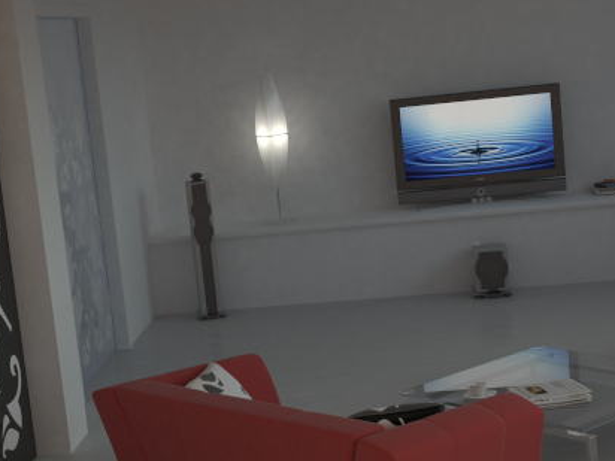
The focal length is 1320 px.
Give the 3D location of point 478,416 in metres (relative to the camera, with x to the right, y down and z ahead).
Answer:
(0.64, 0.71, 5.09)

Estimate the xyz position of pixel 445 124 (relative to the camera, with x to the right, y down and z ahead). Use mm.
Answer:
(1118, -864, 10956)

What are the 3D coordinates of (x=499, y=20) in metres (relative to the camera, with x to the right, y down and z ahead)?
(1.56, -1.72, 11.04)

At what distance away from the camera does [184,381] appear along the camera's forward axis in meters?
6.06

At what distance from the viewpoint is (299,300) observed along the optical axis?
35.8ft

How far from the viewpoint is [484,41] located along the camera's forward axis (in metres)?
11.1

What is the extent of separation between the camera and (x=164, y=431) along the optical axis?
5605mm

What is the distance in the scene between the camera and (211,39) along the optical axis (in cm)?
1123

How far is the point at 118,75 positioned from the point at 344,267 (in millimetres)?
2394

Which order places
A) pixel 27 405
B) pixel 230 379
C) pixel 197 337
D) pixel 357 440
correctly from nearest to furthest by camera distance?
pixel 357 440 < pixel 230 379 < pixel 27 405 < pixel 197 337

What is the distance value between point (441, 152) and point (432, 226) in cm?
66

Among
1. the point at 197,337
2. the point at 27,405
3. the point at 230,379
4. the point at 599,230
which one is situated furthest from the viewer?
the point at 599,230

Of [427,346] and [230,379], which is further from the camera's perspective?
[427,346]

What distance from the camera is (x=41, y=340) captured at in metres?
7.26

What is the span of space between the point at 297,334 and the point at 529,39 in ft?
10.6

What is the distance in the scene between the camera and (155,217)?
11338 mm

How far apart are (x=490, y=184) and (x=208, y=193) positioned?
2341mm

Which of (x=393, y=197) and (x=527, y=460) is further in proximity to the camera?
(x=393, y=197)

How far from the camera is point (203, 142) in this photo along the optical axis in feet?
37.3

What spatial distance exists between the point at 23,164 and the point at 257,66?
14.4 ft

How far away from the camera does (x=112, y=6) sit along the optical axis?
407 inches

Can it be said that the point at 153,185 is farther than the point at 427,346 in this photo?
Yes

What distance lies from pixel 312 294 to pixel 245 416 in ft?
18.7
